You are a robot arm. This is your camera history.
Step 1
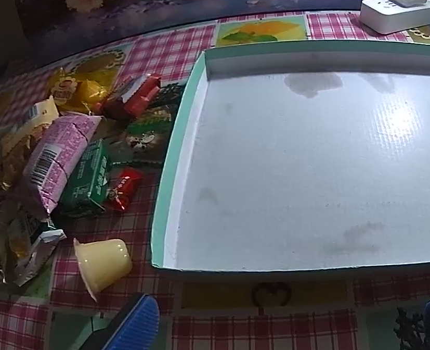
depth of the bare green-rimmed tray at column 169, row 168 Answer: approx. 24 centimeters
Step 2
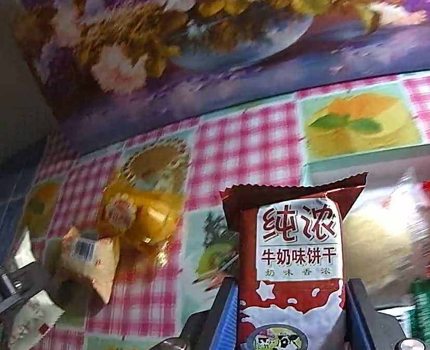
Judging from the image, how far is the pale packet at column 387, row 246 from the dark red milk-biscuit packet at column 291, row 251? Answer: approx. 11 centimeters
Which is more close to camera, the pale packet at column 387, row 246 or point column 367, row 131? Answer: the pale packet at column 387, row 246
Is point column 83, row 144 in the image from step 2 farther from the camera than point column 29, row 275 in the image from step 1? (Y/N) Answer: Y
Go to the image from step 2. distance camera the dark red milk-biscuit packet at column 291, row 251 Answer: approx. 11 centimeters
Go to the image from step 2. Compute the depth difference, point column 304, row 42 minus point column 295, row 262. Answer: approx. 21 centimeters
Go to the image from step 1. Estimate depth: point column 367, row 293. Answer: approx. 18 centimeters
